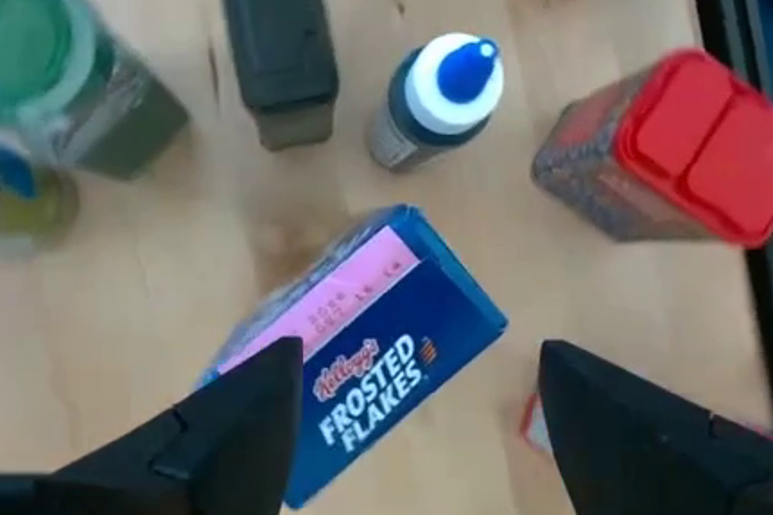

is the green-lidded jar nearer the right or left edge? left
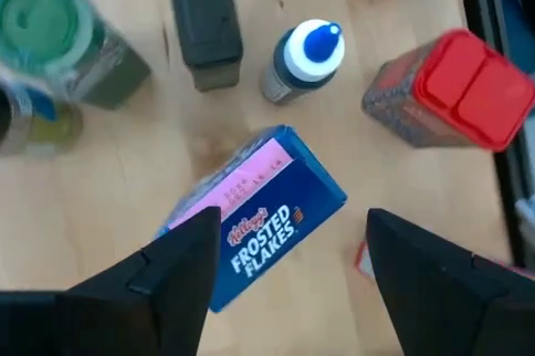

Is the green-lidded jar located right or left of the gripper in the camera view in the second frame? left
